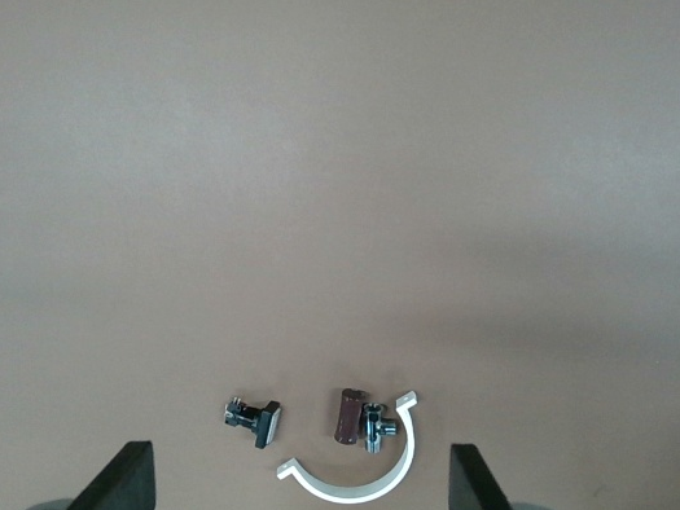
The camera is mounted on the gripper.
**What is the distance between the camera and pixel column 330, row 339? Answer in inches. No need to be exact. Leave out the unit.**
24

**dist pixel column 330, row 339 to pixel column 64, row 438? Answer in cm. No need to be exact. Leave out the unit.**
37

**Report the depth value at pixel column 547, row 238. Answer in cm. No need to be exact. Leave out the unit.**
58

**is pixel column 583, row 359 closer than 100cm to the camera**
yes

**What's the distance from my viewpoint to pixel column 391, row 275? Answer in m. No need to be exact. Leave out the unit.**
0.59

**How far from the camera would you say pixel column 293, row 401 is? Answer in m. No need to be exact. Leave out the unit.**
0.61

